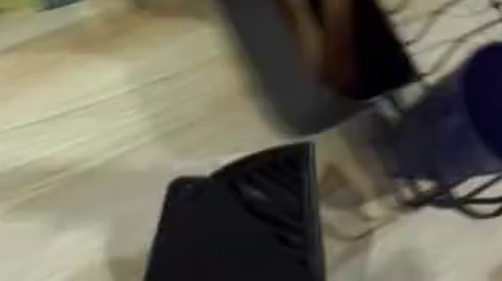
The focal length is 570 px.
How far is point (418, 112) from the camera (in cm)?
35.8
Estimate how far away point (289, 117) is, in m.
0.345
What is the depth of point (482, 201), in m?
0.414
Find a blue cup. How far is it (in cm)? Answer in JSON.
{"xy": [496, 107], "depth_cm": 37.3}
